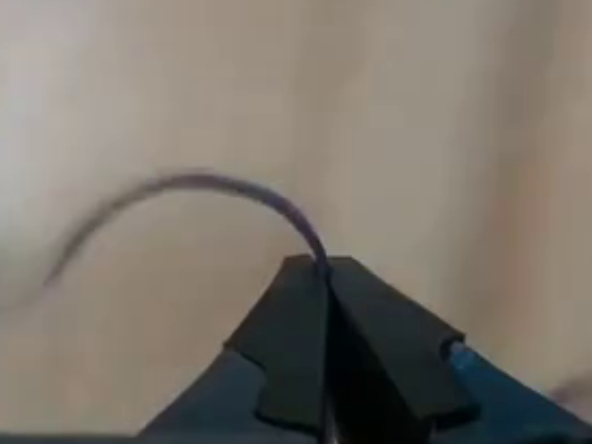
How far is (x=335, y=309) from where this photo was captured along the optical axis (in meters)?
0.087

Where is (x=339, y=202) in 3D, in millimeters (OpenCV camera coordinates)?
(11, -5, 176)

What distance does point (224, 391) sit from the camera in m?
0.066

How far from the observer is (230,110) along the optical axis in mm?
168

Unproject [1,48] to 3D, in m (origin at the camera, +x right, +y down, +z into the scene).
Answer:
(-0.069, -0.040, 0.155)

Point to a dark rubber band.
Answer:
(189, 181)

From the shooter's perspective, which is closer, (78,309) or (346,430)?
(346,430)

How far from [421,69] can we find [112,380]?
0.357 ft

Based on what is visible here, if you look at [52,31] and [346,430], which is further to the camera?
[52,31]

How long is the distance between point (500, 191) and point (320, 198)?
4.9 centimetres

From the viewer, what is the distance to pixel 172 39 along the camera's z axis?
16.4 cm

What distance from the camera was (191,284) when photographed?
0.168 m

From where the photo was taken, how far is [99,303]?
0.163 meters

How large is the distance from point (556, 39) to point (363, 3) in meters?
0.055

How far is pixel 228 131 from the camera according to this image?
0.168 m

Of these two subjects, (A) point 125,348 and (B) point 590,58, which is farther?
(B) point 590,58

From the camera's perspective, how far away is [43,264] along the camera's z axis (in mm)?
159
